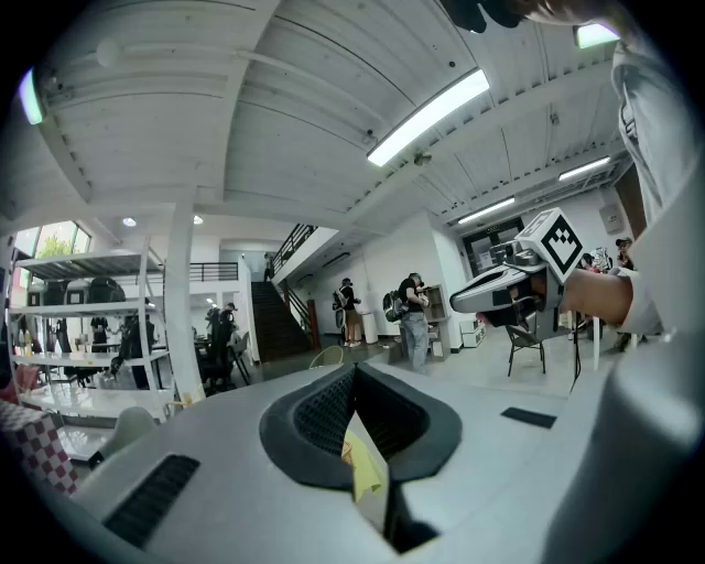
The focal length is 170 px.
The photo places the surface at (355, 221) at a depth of 303 cm.
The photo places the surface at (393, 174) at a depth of 203 cm.
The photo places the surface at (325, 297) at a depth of 577 cm.
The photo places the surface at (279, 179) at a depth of 180 cm.
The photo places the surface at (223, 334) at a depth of 173 cm.
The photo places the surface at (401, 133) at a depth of 107 cm.
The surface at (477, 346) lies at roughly 257 cm from the camera.
